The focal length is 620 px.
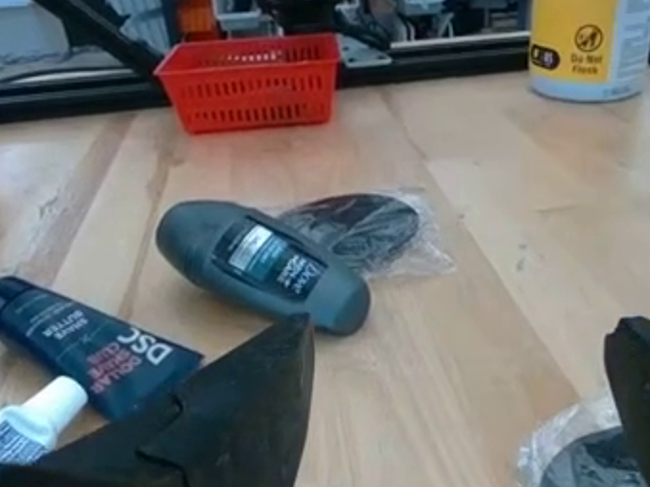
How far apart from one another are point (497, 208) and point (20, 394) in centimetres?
27.3

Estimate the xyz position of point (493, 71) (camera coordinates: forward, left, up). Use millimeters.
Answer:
(641, -179, 182)

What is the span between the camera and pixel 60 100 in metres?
0.611

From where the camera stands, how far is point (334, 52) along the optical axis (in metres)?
0.560

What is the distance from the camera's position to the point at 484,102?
1.836 feet

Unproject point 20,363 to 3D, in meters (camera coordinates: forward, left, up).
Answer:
(0.299, 0.136, -0.054)

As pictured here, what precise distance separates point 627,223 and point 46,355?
1.017ft

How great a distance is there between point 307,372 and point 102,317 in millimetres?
211

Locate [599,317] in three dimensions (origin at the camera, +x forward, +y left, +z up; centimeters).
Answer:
(28.1, -12.9, -3.5)

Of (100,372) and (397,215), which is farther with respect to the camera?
(397,215)

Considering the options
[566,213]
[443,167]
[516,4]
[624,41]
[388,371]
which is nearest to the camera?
[388,371]

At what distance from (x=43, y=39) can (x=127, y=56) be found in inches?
141.62

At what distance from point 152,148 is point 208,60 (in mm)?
124

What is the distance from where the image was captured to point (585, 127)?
1.597 ft

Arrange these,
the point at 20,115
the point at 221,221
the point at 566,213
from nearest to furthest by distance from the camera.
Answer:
the point at 221,221 → the point at 566,213 → the point at 20,115

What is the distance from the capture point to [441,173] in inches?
17.13

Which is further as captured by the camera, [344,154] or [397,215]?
[344,154]

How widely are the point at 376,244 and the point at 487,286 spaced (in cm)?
7.3

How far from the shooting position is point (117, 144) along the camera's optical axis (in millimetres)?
545

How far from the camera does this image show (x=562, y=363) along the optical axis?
10.13 inches

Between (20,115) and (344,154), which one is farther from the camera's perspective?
(20,115)

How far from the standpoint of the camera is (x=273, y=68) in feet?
1.697

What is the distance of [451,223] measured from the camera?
373 millimetres
